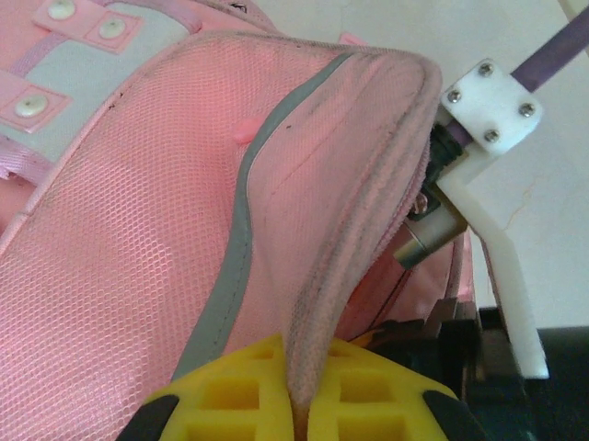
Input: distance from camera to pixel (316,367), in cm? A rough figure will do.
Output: Around 7 cm.
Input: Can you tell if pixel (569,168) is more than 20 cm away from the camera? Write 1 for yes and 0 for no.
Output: 1
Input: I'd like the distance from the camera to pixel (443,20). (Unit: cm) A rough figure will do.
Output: I'd say 41 cm.
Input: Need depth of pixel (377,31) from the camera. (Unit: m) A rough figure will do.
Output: 0.38 m.
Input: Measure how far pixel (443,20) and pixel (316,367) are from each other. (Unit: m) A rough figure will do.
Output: 0.46 m
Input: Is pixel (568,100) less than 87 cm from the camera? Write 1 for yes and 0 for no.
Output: 1
